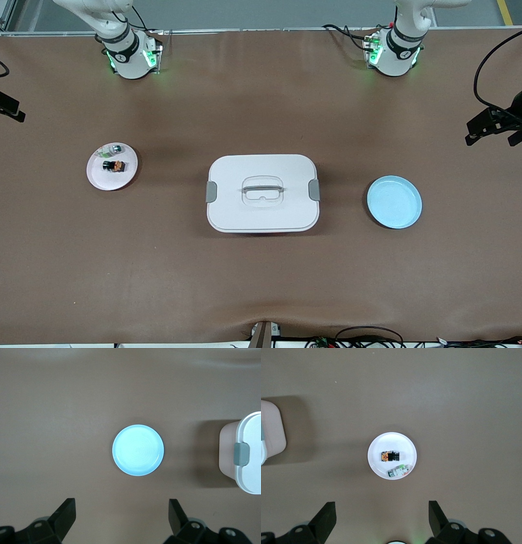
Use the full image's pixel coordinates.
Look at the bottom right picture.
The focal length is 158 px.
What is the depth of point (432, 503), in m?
0.143
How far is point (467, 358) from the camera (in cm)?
53.7
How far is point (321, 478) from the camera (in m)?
0.639
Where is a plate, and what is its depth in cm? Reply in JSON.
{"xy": [379, 444], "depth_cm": 59.7}
